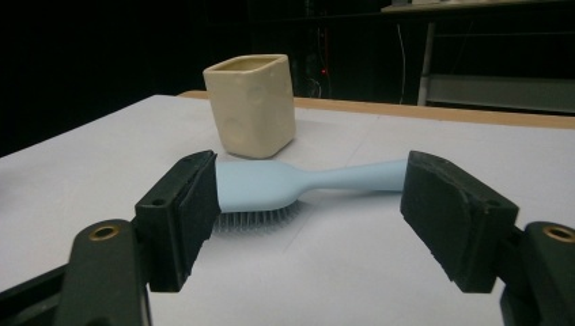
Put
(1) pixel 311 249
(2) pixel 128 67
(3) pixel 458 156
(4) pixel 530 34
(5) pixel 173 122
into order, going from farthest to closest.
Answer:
1. (4) pixel 530 34
2. (2) pixel 128 67
3. (5) pixel 173 122
4. (3) pixel 458 156
5. (1) pixel 311 249

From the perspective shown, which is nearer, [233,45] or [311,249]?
[311,249]

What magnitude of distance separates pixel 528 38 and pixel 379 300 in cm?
160.9

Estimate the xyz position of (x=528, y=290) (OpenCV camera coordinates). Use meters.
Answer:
(0.051, 0.027, 0.063)

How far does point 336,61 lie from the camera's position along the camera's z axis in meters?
1.732

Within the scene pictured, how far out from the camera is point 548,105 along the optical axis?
52.83 inches

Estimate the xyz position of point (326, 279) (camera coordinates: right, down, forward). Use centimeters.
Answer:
(2.7, 8.0, 20.4)

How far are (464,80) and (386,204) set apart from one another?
1.512 metres

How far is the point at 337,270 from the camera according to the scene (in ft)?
0.684

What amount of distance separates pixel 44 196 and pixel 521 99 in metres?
1.770

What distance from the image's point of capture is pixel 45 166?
1.356 ft

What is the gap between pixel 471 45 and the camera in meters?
1.410

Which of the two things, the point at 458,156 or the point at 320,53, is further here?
the point at 320,53

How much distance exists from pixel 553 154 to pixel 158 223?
373 mm

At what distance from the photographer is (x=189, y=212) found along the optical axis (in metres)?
0.078

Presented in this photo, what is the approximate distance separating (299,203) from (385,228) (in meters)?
0.080

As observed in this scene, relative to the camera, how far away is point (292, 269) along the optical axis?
21.4 centimetres

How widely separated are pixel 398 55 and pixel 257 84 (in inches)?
56.29

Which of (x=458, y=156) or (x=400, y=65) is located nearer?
(x=458, y=156)

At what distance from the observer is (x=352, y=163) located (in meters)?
0.326

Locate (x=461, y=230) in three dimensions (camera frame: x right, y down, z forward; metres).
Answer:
(0.044, 0.017, 0.075)

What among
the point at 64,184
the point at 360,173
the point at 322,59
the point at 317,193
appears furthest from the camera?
the point at 322,59

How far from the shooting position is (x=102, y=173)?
1.232 ft
